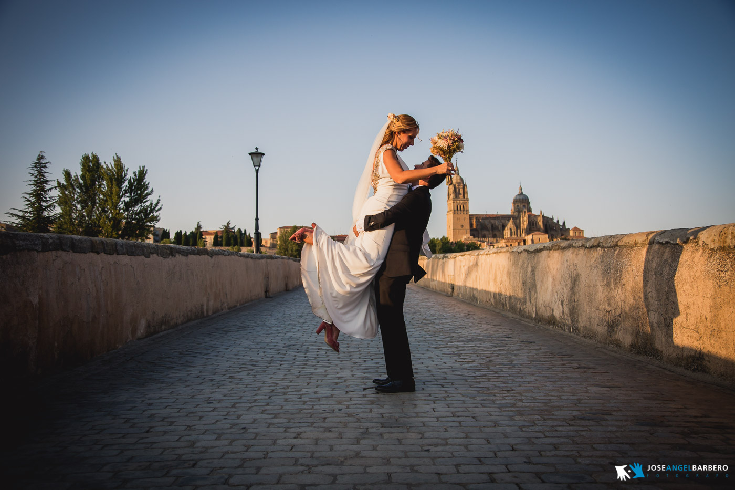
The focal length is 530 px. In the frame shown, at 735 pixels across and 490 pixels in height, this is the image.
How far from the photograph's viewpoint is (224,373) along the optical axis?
15.3 ft

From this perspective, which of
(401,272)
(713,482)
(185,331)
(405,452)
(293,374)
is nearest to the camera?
(713,482)

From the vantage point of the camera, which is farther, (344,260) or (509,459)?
(344,260)

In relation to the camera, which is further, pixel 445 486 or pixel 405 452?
pixel 405 452

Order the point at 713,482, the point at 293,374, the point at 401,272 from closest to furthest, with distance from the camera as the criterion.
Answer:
the point at 713,482 < the point at 401,272 < the point at 293,374

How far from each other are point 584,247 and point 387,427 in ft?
14.9

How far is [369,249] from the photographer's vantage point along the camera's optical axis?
3914 mm

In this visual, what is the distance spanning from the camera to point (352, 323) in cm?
402

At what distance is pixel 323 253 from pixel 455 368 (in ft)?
5.91

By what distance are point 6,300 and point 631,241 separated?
562 centimetres

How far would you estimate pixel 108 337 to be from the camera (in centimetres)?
559

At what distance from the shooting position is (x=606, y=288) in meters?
5.89

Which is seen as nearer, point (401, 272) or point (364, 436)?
point (364, 436)

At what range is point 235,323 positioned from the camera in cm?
874

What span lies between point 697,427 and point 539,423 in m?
0.85

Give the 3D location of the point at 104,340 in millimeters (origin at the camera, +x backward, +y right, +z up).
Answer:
(-5492, -2745, -998)

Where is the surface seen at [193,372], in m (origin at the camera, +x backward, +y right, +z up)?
(-4.71, -1.55, -1.14)

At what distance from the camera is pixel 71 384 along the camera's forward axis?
416cm

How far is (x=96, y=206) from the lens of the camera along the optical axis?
2923 inches

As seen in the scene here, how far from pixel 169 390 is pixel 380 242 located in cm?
196

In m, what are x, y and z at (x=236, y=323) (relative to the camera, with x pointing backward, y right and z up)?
(-8.82, -2.20, -1.31)

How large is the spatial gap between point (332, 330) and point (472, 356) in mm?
2030

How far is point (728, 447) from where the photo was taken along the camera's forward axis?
8.61 ft
